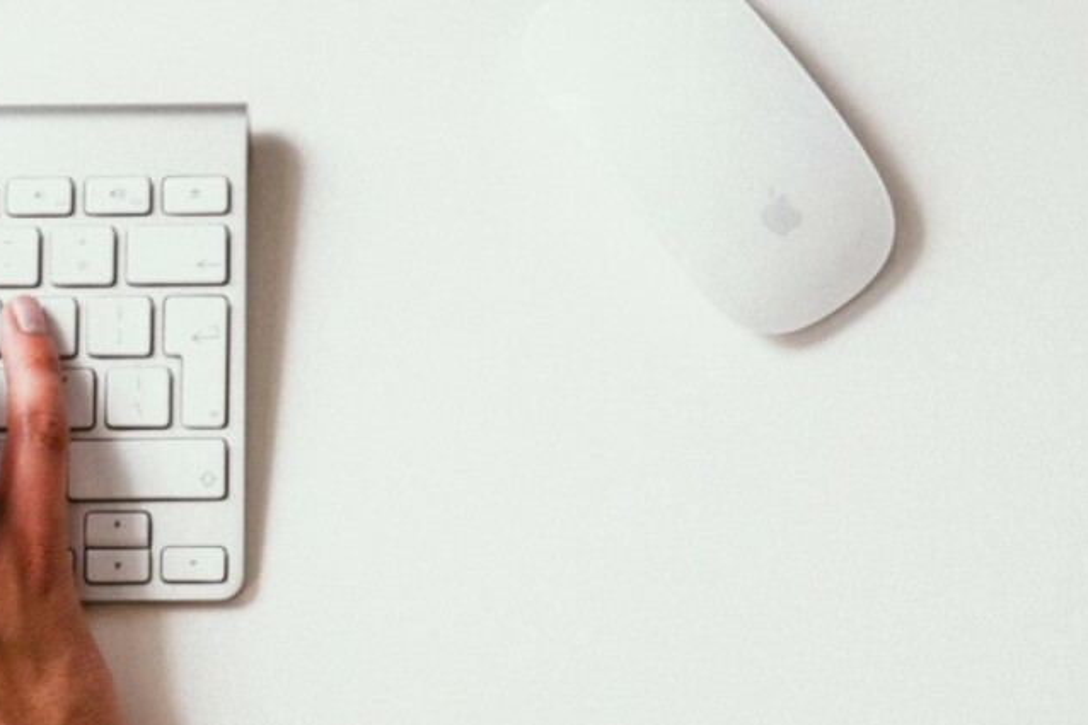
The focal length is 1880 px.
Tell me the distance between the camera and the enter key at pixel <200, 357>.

48.1 cm.

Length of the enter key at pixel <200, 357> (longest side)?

3.3 cm.

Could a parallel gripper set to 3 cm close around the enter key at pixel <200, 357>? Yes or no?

Yes.

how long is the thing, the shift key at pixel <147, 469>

4.1 cm.

